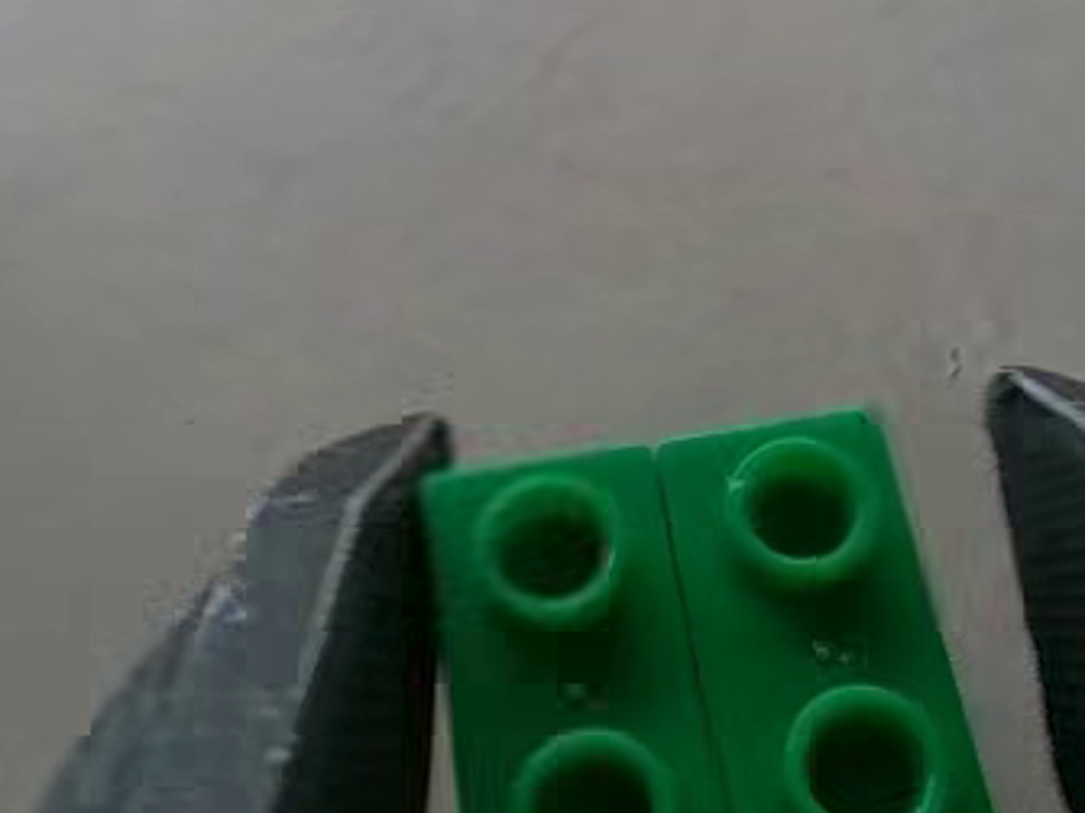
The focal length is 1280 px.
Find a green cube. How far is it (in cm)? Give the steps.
Pixel: (591, 791)
Edges: (453, 733), (700, 700)
Apparent span = √((700 - 453)² + (733 - 700)²) = 249 px
Real span ≈ 1.6 cm
Distance = focal length · real span / apparent span = 1280 · 1.6 / 249 = 8.2 cm
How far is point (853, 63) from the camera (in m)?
0.14
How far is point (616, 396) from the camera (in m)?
0.12
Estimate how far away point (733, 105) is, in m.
0.13
